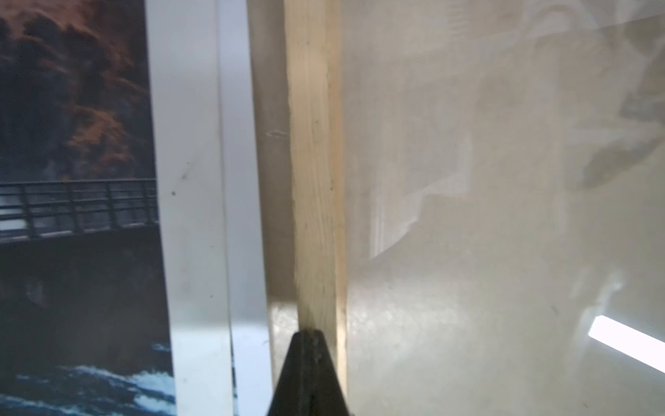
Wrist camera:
(1) Let me know the depth of pixel 383,205.
Solution: It's 11.3 centimeters away.
(2) How do pixel 87,286 and pixel 591,324 compare, which is closer to the camera?
Solution: That would be pixel 87,286.
(3) Judging from the image, how far is pixel 587,267 from pixel 591,324?
Solution: Estimated: 2.5 centimeters.
(4) For this image, determine the depth of pixel 511,339.
Solution: The camera is 13.0 centimeters from pixel 511,339.
(5) What is the Euclidean distance between pixel 511,339 and pixel 87,286?
Solution: ~18.5 centimeters
(6) Under 7 centimeters from the camera, pixel 258,400? (Y/N)
Solution: N.
(7) How far is pixel 554,300 from where the picture was taken?
Solution: Approximately 12.8 centimeters.
